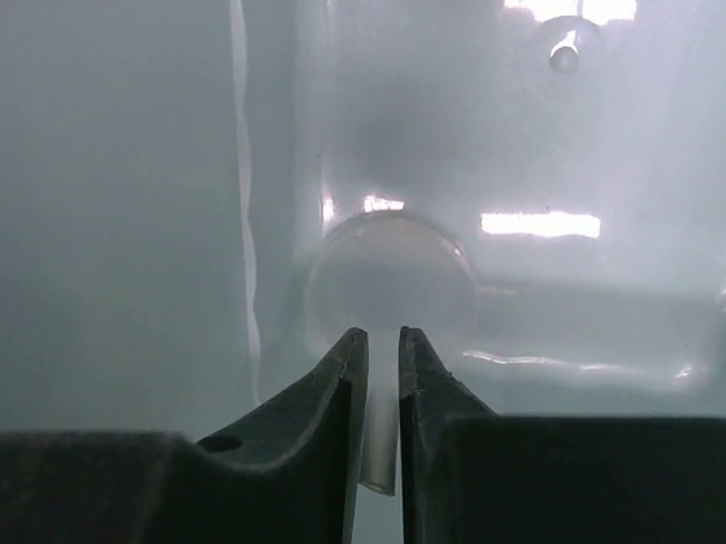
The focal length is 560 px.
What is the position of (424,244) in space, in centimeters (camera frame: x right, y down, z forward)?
(2.3, -1.0, 20.4)

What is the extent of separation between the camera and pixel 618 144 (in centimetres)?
17.8

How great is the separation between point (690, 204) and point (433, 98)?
9.6cm

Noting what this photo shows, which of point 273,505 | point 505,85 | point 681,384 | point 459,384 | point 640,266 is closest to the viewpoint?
point 273,505

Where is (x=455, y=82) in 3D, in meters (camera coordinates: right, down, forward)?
(0.029, -0.060, 0.176)

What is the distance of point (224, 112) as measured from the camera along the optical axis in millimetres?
151

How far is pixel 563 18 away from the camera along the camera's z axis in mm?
163

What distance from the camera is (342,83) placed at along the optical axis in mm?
180

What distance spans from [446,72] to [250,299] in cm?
10.2

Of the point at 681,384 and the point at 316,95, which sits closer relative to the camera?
the point at 316,95

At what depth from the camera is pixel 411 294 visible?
21.4 cm

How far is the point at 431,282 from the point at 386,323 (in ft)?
0.084

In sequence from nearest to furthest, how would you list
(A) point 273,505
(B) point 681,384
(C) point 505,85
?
1. (A) point 273,505
2. (C) point 505,85
3. (B) point 681,384

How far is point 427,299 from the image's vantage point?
21.4 centimetres

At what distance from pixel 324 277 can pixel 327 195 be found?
33 mm

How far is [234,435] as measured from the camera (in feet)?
0.262

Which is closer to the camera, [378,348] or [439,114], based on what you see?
[439,114]

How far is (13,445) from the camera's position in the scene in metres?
0.035

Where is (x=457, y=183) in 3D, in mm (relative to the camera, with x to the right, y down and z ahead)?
(33, -30, 192)

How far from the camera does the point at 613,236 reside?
19.4 centimetres

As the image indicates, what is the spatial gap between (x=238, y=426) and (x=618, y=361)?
0.181 meters

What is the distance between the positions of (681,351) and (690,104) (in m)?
0.098

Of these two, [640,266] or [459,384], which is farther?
[640,266]
